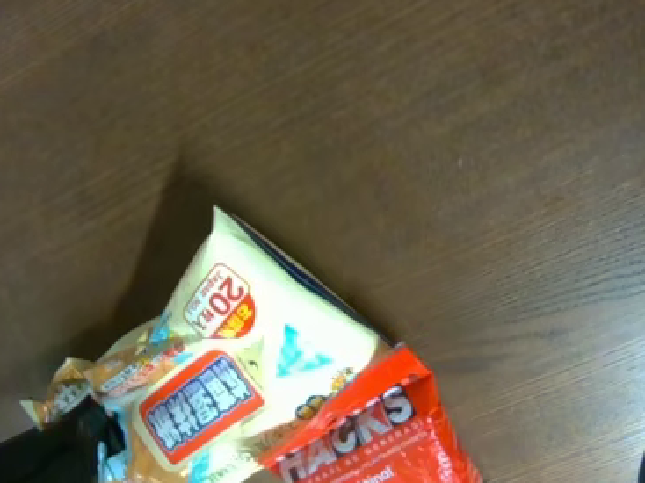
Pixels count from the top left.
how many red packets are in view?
just one
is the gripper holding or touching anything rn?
The black finger at the lower left looks to be up against the crinkled end of the pale yellow snack bag, but I can't tell if it's gripping it.
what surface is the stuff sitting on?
dark brown wood-grain surface
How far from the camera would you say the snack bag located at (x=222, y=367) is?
12.6 in.
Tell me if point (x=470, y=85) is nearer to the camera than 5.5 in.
No.
